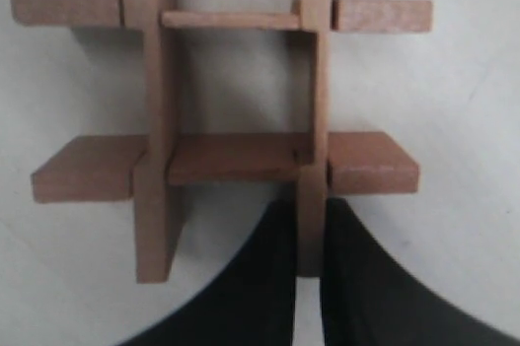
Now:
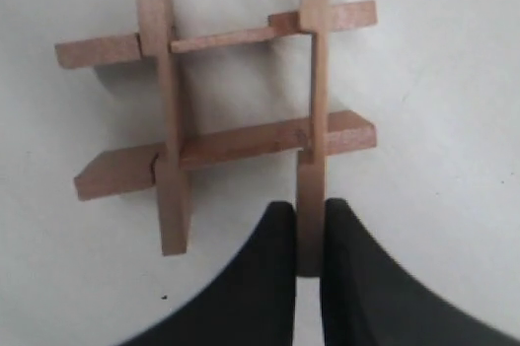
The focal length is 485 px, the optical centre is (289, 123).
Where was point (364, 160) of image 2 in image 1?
hidden
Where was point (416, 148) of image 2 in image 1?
[478, 159]
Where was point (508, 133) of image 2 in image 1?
out of view
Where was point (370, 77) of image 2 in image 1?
[421, 74]
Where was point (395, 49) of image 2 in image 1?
[453, 39]
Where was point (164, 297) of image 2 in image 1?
hidden
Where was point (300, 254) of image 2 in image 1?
on the gripper
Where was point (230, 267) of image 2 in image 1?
on the gripper
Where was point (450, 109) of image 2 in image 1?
out of view
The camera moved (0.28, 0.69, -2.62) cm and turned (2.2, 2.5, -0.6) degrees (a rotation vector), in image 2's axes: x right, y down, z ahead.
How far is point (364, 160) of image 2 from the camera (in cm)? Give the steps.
Match in image 1: hidden, so can't triangulate
Depth ≈ 15.5 cm
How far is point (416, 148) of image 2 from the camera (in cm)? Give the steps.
Match in image 1: (478, 159)
Lens distortion: small
With the camera's turn undone = (478, 159) rotated by (-2.2, -2.5, 0.6) degrees = (454, 179)
Parallax in x = 454 - 416 = 38 px
Pixels from centre = 454 - 289 = 165 px
Depth = (focal length · move right - pixels from centre · move ahead) / parallax = (485 · 0.28 - 165 · (-2.62)) / 38 = (135.8 - (-432.3)) / 38 = 568.1 / 38 = 15.0 cm
